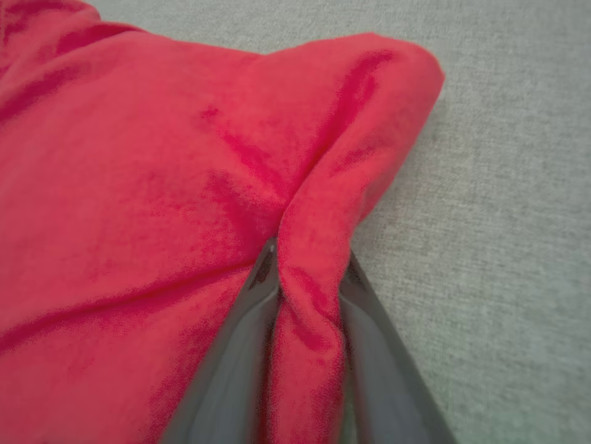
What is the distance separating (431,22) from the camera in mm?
138

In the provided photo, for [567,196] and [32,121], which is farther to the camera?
[32,121]

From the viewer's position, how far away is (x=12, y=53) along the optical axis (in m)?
0.132

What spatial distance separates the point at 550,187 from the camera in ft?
0.294

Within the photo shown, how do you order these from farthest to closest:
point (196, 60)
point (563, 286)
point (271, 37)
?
point (271, 37) → point (196, 60) → point (563, 286)

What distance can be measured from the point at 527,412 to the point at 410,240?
4.9 cm

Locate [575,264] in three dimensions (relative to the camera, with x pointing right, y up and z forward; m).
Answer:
(0.074, -0.011, 0.079)

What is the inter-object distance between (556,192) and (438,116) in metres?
0.045

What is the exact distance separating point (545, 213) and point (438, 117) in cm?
4.7

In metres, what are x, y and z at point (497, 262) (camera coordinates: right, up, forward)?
(0.057, -0.011, 0.084)

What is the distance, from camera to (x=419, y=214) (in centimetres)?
9.6

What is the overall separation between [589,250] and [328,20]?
0.485 feet

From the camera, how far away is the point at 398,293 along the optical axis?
0.283 feet

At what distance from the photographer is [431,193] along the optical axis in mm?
98

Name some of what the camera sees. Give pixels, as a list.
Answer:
- garment [87, 216]

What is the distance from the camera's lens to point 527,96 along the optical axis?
10.7cm

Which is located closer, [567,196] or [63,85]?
[567,196]

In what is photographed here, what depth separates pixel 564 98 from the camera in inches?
4.08
